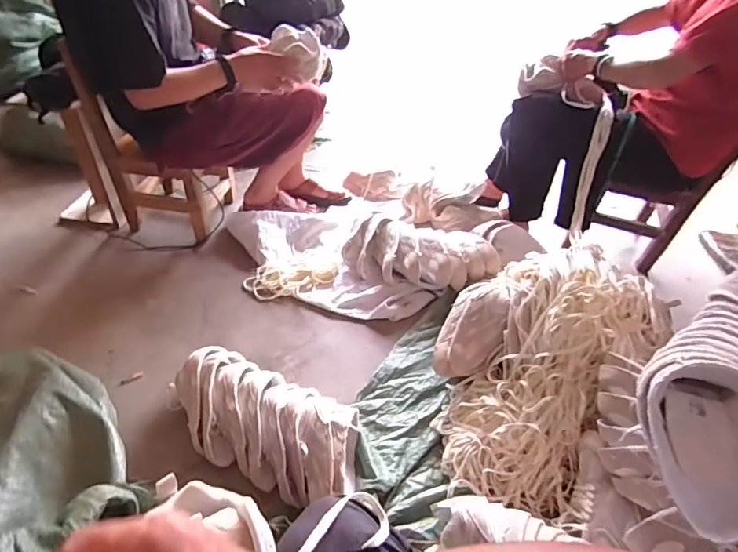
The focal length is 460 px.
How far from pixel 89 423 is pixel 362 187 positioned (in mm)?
1195

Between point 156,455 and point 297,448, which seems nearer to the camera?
point 297,448

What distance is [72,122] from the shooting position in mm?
1343

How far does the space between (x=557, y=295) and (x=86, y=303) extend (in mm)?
1216

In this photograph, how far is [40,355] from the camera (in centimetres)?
94.8

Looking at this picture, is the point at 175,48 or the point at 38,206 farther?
the point at 38,206

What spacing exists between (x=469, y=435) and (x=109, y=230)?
1.273 metres

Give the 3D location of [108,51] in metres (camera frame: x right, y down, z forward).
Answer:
(-0.648, -0.560, 1.141)

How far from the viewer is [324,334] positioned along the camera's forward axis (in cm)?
119.0

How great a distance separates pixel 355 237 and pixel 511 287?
21.53 inches

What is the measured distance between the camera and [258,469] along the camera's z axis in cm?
87.6

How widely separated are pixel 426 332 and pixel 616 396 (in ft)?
1.700

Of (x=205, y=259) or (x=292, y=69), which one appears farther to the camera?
(x=205, y=259)

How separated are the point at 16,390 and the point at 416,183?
1.228 meters

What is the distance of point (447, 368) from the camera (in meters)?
1.038

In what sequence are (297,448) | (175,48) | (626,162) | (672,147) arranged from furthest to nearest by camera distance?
(626,162) → (672,147) → (175,48) → (297,448)

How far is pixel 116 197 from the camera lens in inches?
55.95

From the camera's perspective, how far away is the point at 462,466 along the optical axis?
0.936 m

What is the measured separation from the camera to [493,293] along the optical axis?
1086mm

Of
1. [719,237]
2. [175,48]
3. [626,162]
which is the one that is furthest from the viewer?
[719,237]

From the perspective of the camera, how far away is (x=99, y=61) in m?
1.150

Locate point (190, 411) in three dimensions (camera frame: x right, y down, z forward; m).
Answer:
(-0.378, 0.287, 0.971)

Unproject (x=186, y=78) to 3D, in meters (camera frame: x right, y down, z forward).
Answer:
(-0.431, -0.469, 1.084)
